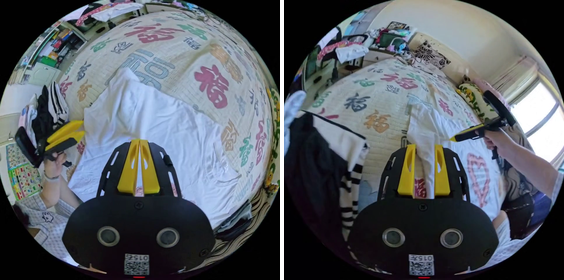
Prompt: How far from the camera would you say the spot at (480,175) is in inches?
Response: I'd say 13.5 inches.

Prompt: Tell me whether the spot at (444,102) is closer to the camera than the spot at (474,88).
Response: Yes.

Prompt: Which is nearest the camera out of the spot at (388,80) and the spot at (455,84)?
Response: Looks like the spot at (388,80).

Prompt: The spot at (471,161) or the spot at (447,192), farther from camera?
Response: I think the spot at (471,161).

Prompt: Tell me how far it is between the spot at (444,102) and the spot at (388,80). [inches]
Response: It's about 14.5 inches.

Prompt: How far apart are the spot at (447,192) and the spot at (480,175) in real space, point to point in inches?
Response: Around 15.8 inches.

